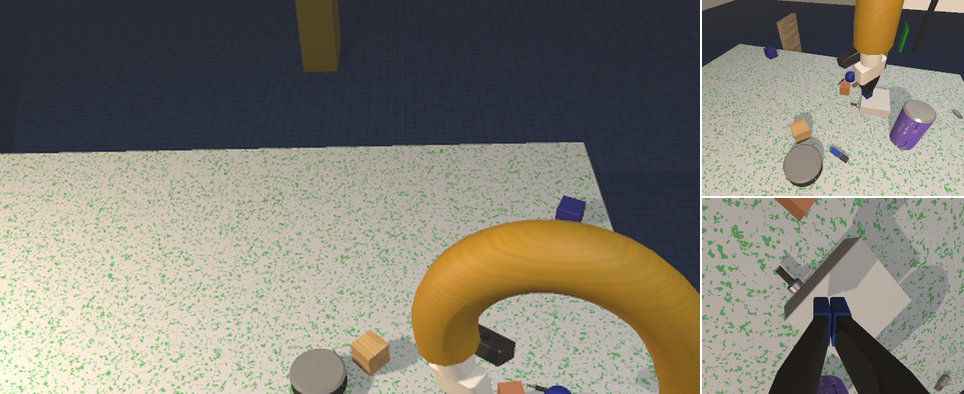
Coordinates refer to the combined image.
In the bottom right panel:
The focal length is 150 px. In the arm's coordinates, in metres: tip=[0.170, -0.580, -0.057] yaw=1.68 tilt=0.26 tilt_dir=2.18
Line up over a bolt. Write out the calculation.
Bolt: at (789, 280)
Going straight down, the gripper lands at: (821, 303)
Gap right in the picture: about -0.024 m
Gap up in the picture: about 0.017 m
Picture right, in the arm's axes = (cos(yaw), sin(yaw)) = (cos(1.68), sin(1.68)) = (-0.109, 0.994)
Picture up, in the arm's axes = (-sin(yaw), cos(yaw)) = (-0.994, -0.109)
Move = gap right * picture right + gap up * picture up = -0.024 * (-0.109, 0.994) + 0.017 * (-0.994, -0.109) = (-0.014, -0.026) m
Goal = tip + move = (0.170, -0.580) + (-0.014, -0.026) = (0.156, -0.606) m
Length of the move = sqrt((-0.014)^2 + (-0.026)^2) = 0.030 m
Lined up before moving (within 0.02 m)? 0.030 >= 0.02, so no
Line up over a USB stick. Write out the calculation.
USB stick: at (942, 382)
Going straight down, the gripper lands at: (821, 303)
Gap right in the picture: about 0.217 m
Gap up in the picture: about -0.171 m
Picture right, in the arm's axes = (cos(yaw), sin(yaw)) = (cos(1.68), sin(1.68)) = (-0.109, 0.994)
Picture up, in the arm's axes = (-sin(yaw), cos(yaw)) = (-0.994, -0.109)
Move = gap right * picture right + gap up * picture up = 0.217 * (-0.109, 0.994) + (-0.171) * (-0.994, -0.109) = (0.146, 0.234) m
Goal = tip + move = (0.170, -0.580) + (0.146, 0.234) = (0.316, -0.346) m
Length of the move = sqrt(0.146^2 + 0.234^2) = 0.276 m
Lined up before moving (within 0.02 m)? 0.276 >= 0.02, so no
